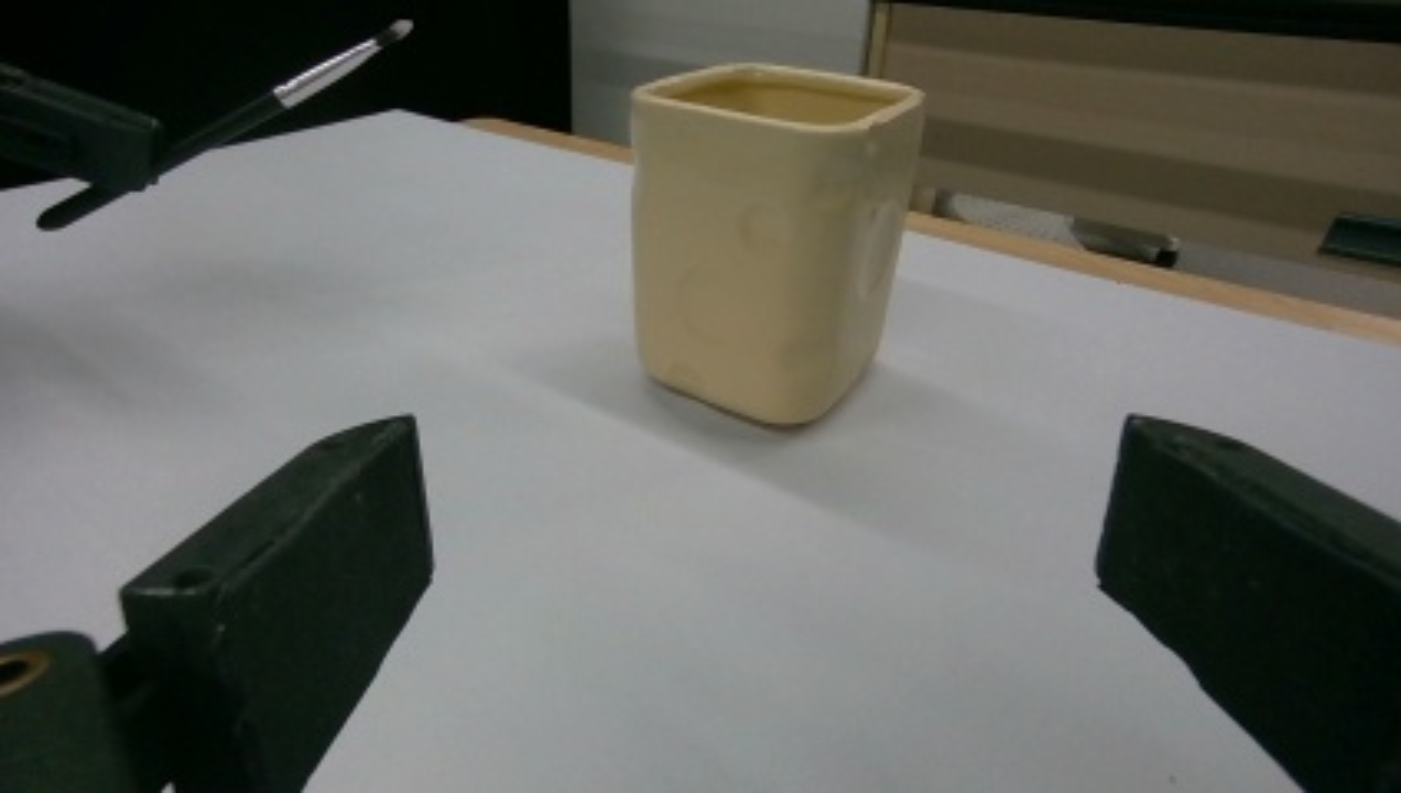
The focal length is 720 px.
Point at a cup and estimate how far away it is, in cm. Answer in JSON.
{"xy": [774, 147], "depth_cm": 20.2}
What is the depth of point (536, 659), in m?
0.179
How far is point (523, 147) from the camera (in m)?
0.570
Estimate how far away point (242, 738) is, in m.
0.060
